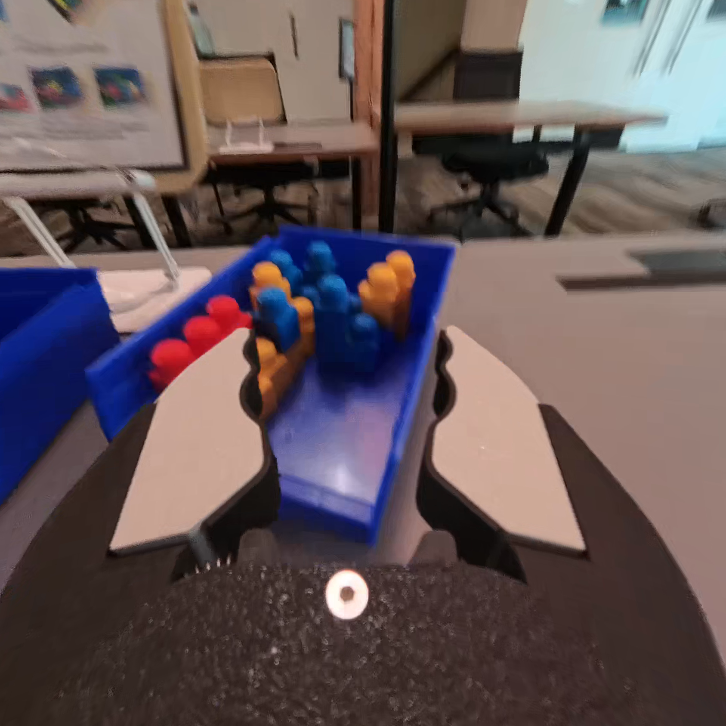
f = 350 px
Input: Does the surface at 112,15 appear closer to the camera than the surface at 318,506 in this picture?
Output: Nope
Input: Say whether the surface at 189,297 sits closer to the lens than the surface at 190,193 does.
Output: Yep
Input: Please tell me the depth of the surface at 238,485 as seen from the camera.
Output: 69 mm
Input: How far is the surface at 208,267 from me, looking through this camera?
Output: 556 mm
